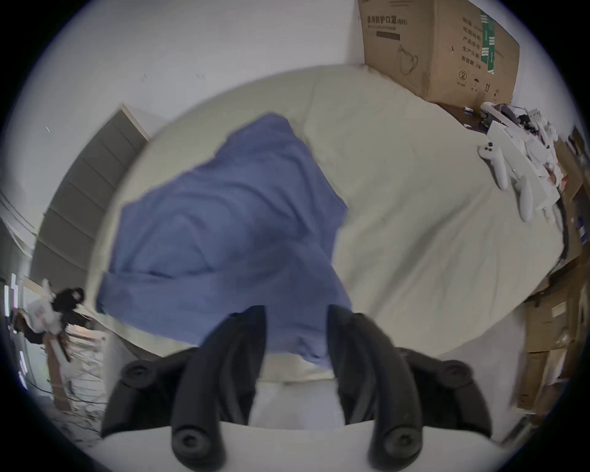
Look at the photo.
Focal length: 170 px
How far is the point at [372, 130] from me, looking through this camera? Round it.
Around 30 cm.

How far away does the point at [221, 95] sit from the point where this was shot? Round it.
I'd estimate 69 cm.

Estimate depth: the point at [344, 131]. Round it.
Estimated at 31 cm.

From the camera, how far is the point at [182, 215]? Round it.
About 30 cm from the camera.

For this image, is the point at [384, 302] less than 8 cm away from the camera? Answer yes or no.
No.

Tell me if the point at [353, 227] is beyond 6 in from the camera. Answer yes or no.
Yes.

